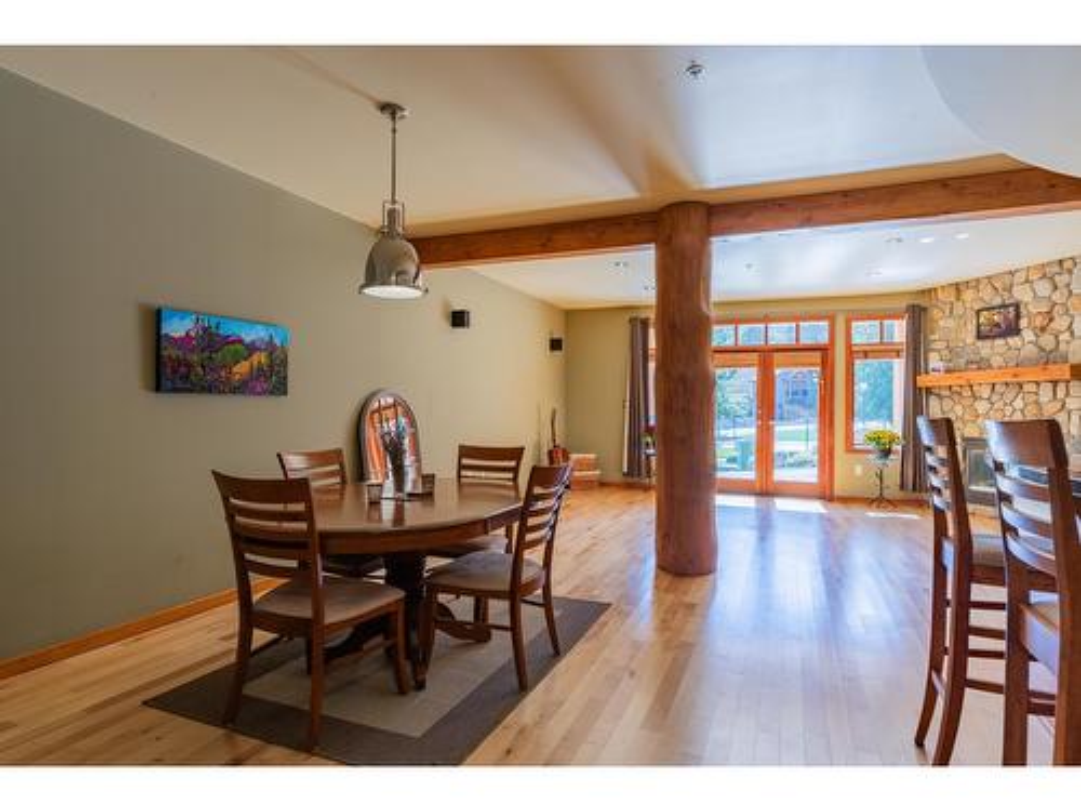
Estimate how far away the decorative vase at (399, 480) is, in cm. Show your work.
Endpoints: (397, 463), (402, 495)
True span: about 16.7 cm
Span in pixels = sqrt((402 - 397)^2 + (495 - 463)^2) = 32 px
Focal length: about 580 px
Depth = focal length * true span / span in pixels = 580 * 16.7 / 32 = 302.7 cm
